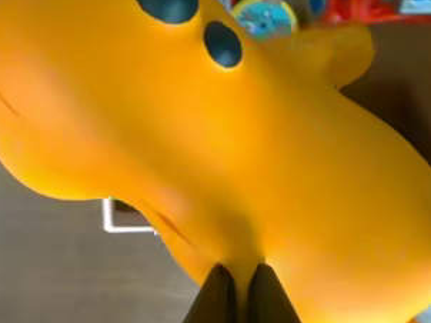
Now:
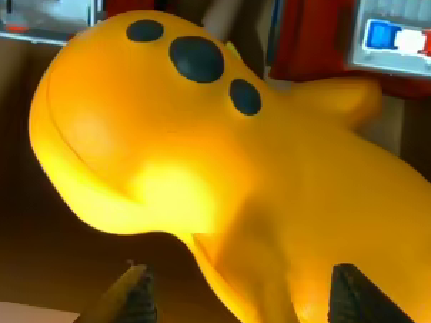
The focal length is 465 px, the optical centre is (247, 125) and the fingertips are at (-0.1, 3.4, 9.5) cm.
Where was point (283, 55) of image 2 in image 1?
[332, 5]
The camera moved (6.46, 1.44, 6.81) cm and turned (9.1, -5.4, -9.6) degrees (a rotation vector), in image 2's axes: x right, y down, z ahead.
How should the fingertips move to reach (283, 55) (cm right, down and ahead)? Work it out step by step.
In image 1: (332, 5)
Lens distortion: small
Without the rotation = (332, 5) rotated by (-9.1, 5.4, 9.6) degrees = (388, 98)
Shift in x = 388 − 283 = 105 px
Pixels from centre = 388 − 247 = 141 px
Depth = (focal length × move right − pixels from centre × move ahead) ÷ shift = (465 × 6.46 − 141 × 6.81) ÷ 105 = (3003.9 − 960.21) ÷ 105 = 2043.69 ÷ 105 = 19.5 cm
Right of the camera = (x − centre x) × depth ÷ focal length = (283 − 247) × 19.5 ÷ 465 = 1.5 cm
Down from the camera = (y − centre y) × depth ÷ focal length = (55 − 125) × 19.5 ÷ 465 = -2.9 cm
Offset = (right, down, depth) − fingertips = (1.5, -2.9, 19.5) − (-0.1, 3.4, 9.5) = (1.6, -6.3, 10.0) cm
Would closing now pinch that exact spot? no
